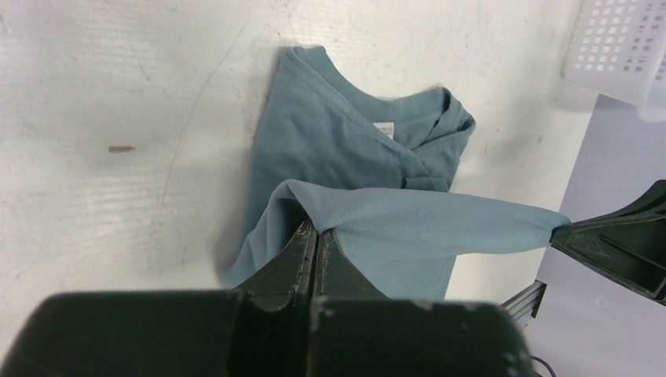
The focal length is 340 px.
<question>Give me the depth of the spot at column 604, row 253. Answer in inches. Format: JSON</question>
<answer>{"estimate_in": 11.0}</answer>
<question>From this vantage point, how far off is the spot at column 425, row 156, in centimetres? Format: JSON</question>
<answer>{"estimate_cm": 33.2}</answer>
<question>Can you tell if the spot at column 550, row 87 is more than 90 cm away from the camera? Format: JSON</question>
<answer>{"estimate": false}</answer>
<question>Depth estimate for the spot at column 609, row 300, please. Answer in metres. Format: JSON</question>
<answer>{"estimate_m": 0.668}</answer>
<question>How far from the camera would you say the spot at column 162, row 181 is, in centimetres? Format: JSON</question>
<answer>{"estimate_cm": 20.1}</answer>
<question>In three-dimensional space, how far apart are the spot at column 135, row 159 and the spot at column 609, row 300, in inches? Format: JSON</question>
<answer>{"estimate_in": 33.5}</answer>
